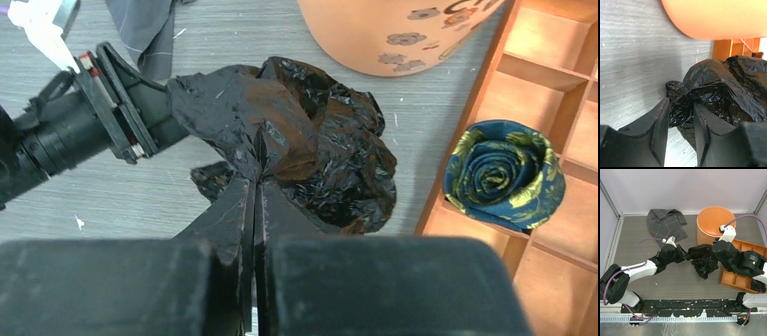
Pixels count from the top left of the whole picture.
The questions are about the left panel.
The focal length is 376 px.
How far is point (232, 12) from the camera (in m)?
0.514
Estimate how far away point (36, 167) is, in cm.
28.1
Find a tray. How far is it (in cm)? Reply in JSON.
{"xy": [585, 33], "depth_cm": 41.0}
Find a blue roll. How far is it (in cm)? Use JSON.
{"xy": [504, 172], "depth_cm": 35.7}
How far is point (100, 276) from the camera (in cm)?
3.3
